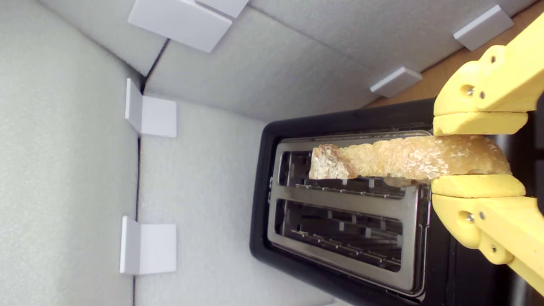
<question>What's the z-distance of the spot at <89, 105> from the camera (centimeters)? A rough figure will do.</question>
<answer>41 cm</answer>
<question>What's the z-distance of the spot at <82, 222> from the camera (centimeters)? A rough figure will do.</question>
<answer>35 cm</answer>
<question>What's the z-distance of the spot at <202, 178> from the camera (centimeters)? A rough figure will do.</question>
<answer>55 cm</answer>
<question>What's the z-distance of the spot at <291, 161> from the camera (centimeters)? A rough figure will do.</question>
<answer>48 cm</answer>
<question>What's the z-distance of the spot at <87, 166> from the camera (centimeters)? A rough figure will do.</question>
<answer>38 cm</answer>
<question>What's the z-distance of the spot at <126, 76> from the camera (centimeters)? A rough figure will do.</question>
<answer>51 cm</answer>
